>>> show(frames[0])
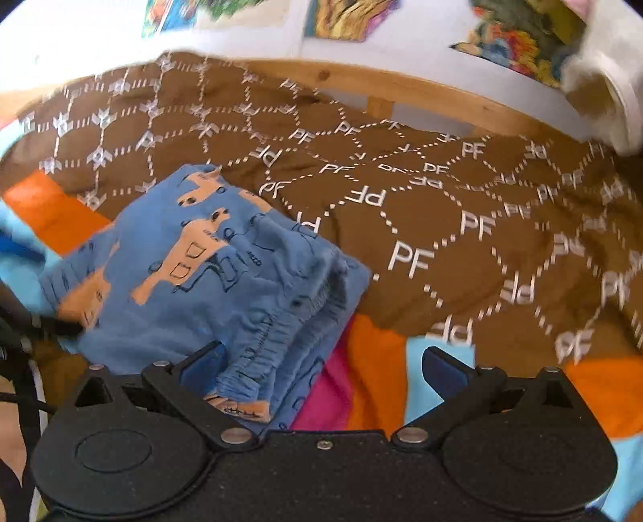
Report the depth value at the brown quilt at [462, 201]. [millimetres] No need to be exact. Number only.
260
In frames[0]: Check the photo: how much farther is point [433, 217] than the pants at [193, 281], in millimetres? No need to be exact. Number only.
80
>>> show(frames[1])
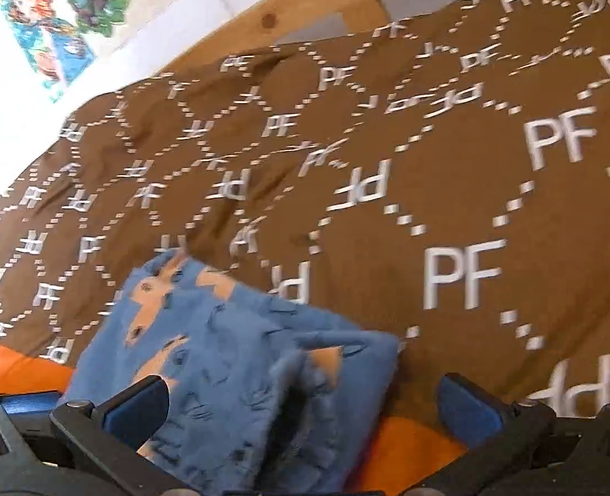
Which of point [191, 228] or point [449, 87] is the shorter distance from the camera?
point [449, 87]
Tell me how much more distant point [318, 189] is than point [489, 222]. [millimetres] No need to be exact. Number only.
80
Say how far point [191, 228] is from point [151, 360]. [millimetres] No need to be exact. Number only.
145
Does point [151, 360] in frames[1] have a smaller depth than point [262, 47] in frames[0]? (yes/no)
yes
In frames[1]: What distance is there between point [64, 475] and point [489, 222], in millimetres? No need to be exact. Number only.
164
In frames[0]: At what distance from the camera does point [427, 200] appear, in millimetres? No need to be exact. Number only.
262
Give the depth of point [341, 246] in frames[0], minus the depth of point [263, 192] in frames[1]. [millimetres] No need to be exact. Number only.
-74
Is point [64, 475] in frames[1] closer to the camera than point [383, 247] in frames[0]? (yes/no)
yes
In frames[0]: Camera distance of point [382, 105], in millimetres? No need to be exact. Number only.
455
